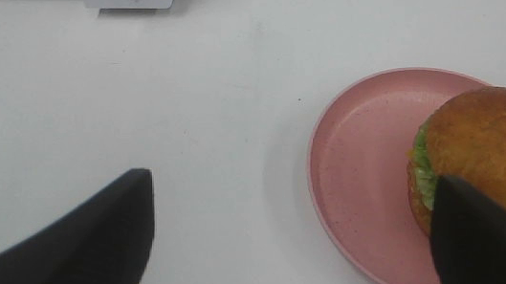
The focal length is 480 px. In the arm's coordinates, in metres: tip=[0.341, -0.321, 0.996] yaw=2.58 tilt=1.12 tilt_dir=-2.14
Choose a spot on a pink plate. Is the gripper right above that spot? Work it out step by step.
Pink plate: pixel (365, 165)
Going straight down, the gripper lands: below the picture
Error right in the picture: about 0.064 m
Error up in the picture: about 0.160 m
Picture right, in the arm's axes = (cos(yaw), sin(yaw)) = (cos(2.58), sin(2.58)) = (-0.846, 0.533)
Picture up, in the arm's axes = (-sin(yaw), cos(yaw)) = (-0.533, -0.846)
Move = error right * picture right + error up * picture up = 0.064 * (-0.846, 0.533) + 0.160 * (-0.533, -0.846) = (-0.139, -0.101) m
Target = tip + move = (0.341, -0.321) + (-0.139, -0.101) = (0.202, -0.422) m
Distance to move = sqrt((-0.139)^2 + (-0.101)^2) = 0.172 m
Lined up (within 0.02 m)? 0.172 >= 0.02, so no
